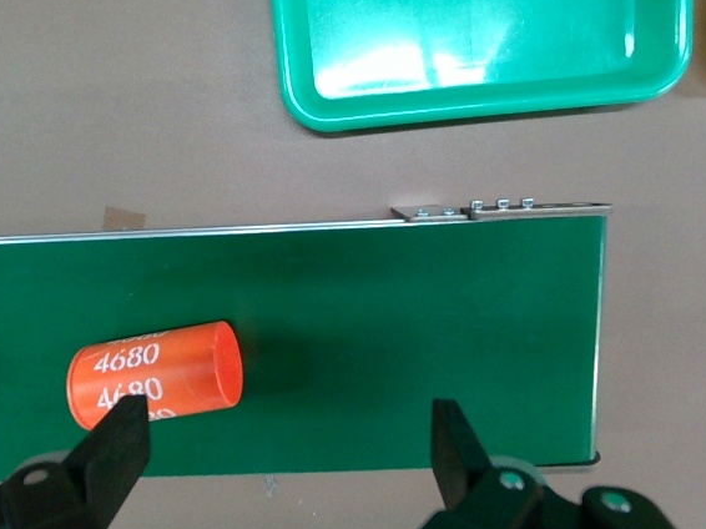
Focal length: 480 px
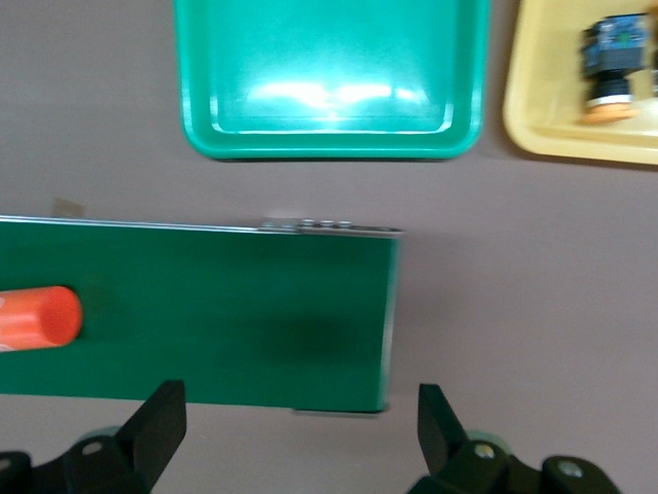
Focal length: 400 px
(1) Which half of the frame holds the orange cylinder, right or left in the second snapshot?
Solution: Left
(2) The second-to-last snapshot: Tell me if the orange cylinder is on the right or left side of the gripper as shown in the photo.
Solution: Left
